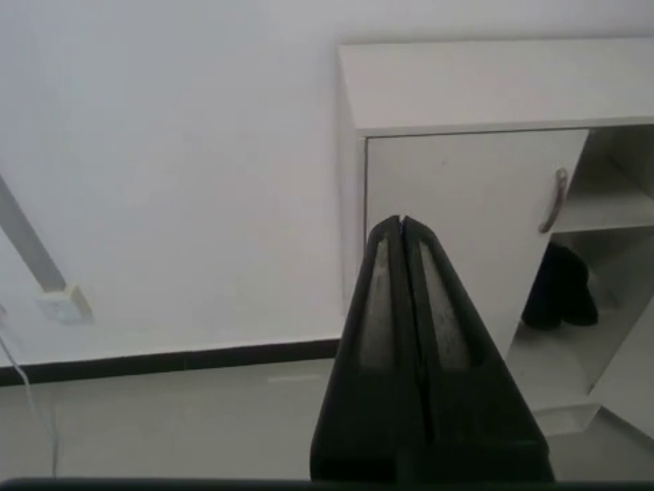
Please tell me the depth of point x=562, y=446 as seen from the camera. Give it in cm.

Close to 98.1 cm.

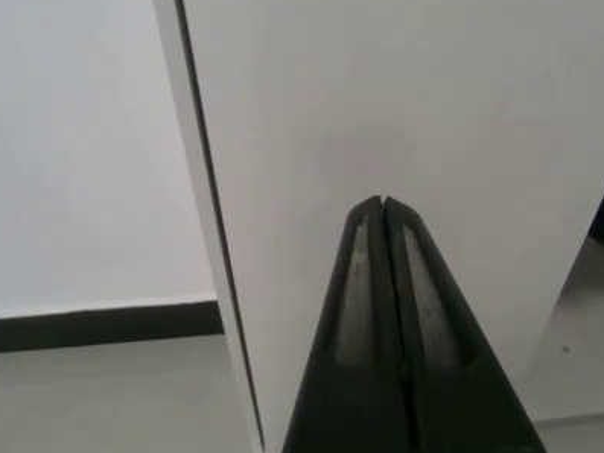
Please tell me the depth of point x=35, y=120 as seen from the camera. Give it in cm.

Close to 55.8 cm.

